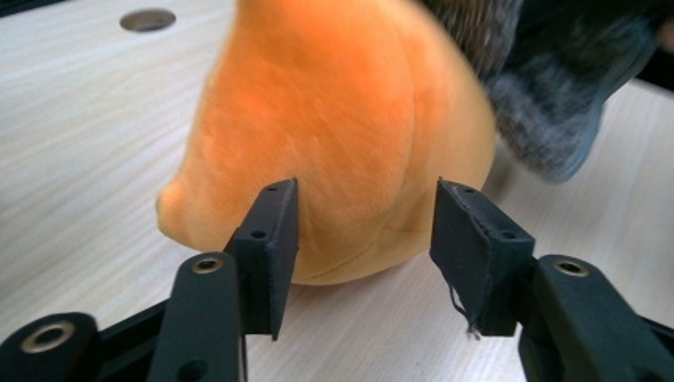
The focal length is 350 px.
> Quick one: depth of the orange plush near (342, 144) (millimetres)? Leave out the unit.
122
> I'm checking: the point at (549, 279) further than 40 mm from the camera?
yes
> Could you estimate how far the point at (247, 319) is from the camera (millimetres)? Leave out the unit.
75
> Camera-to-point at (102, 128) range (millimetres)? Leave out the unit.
230
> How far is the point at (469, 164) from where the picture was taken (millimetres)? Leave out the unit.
140
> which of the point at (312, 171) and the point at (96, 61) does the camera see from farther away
point at (96, 61)
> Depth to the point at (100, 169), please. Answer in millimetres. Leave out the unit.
207
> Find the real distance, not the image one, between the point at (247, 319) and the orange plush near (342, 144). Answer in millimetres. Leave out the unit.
68
